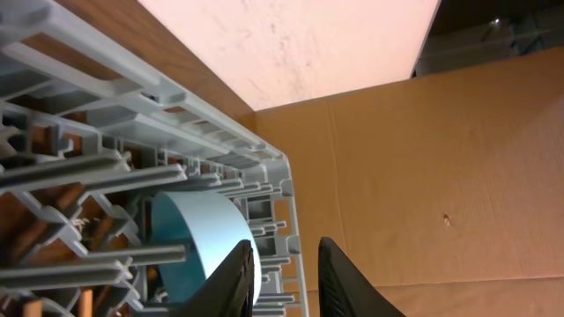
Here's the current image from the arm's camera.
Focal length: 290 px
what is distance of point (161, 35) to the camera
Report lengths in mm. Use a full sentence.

Measured from the camera, point (161, 35) is 369 millimetres away.

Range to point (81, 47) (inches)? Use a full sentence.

Point (81, 47) lies at roughly 5.2 inches from the camera.

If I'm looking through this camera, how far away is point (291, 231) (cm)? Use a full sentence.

The range from the camera to point (291, 231) is 50.8 centimetres.

